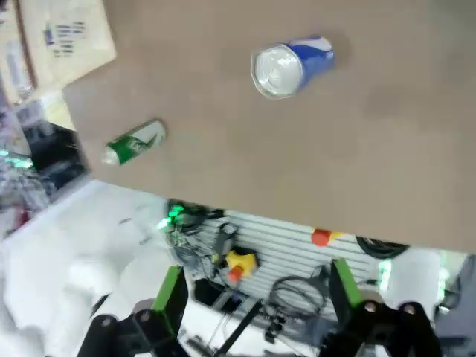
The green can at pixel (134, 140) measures 4.8 cm across.
